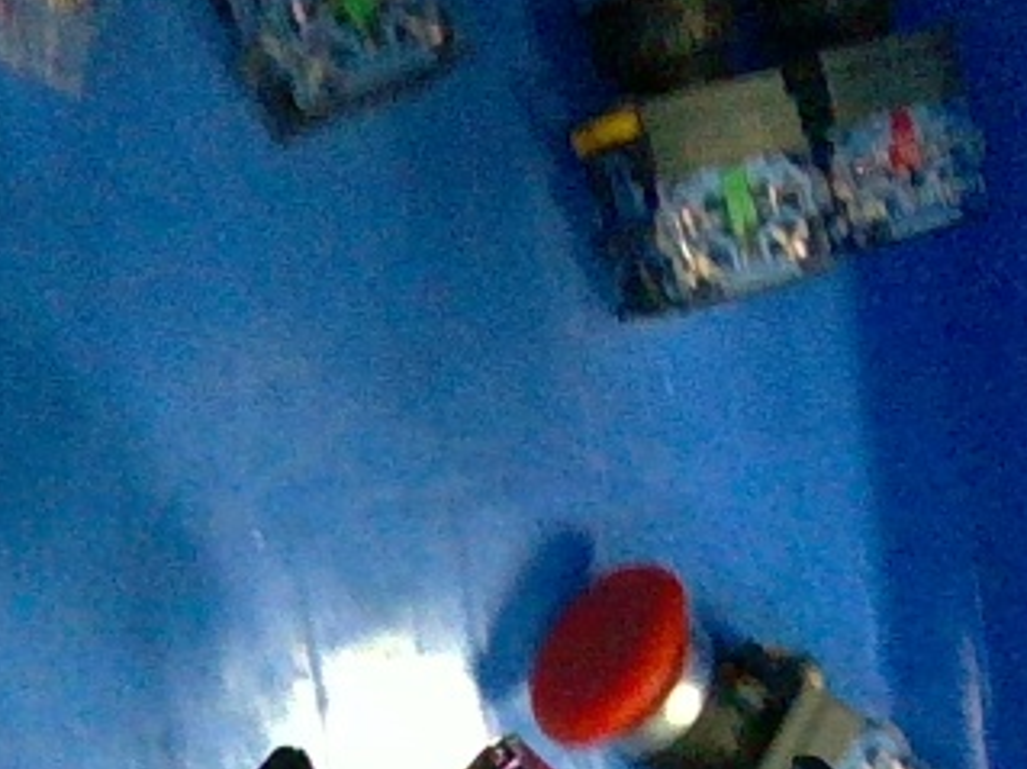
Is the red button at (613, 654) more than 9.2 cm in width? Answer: no
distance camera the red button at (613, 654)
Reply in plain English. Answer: It's about 23.1 cm away.
